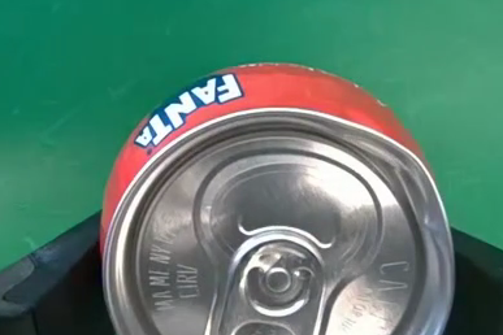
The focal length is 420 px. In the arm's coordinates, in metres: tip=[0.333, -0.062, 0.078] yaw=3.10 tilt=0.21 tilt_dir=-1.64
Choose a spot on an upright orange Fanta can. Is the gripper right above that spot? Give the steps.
Upright orange Fanta can: at (276, 240)
Going straight down, the gripper lands at: (259, 221)
Error right in the picture ≈ -0.001 m
Error up in the picture ≈ 0.010 m (as if seen from straight overhead; perspective puts the point's pixel below the landing spot)
Picture right, in the arm's axes = (cos(yaw), sin(yaw)) = (cos(3.10), sin(3.10)) = (-0.999, 0.042)
Picture up, in the arm's axes = (-sin(yaw), cos(yaw)) = (-0.042, -0.999)
Move = error right × picture right + error up × picture up = -0.001 × (-0.999, 0.042) + 0.010 × (-0.042, -0.999) = (0.001, -0.010) m
Goal = tip + move = (0.333, -0.062) + (0.001, -0.010) = (0.334, -0.072) m
Length of the move = √(0.001² + (-0.010)²) = 0.010 m
Lined up (within 0.02 m)? 0.010 < 0.02, so yes
